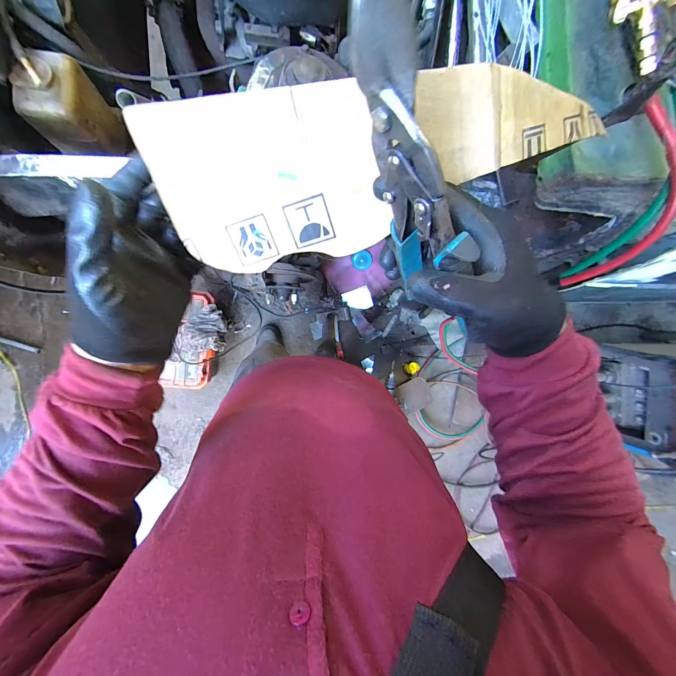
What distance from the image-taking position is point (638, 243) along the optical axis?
0.419 m

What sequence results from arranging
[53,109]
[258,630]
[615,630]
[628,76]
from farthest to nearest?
[53,109] → [628,76] → [615,630] → [258,630]

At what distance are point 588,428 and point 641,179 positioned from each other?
14.67 inches

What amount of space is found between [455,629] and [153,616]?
0.161 m

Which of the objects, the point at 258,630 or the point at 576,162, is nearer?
the point at 258,630

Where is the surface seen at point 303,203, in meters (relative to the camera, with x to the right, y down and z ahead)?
(-0.027, -0.105, 0.237)

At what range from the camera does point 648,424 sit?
112.4 centimetres

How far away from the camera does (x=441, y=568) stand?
0.656 feet

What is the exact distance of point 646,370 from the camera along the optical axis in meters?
1.090

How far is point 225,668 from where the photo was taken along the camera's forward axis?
14.5cm

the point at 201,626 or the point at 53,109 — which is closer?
the point at 201,626

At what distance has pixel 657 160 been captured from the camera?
15.03 inches

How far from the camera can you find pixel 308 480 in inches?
10.18

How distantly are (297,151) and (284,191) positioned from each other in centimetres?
2.9

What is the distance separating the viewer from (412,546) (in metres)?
0.210

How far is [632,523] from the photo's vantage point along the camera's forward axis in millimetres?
254

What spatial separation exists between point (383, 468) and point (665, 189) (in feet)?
1.530

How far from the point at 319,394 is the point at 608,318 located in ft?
6.341

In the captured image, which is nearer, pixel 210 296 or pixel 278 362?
pixel 278 362

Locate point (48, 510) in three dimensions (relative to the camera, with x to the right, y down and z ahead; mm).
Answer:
(-237, 141, 246)

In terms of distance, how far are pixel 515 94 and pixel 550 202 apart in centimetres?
26.6

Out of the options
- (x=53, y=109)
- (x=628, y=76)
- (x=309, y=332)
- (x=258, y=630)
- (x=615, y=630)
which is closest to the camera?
(x=258, y=630)

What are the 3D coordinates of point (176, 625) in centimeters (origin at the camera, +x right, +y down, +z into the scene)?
(-8.5, 15.2, 15.9)
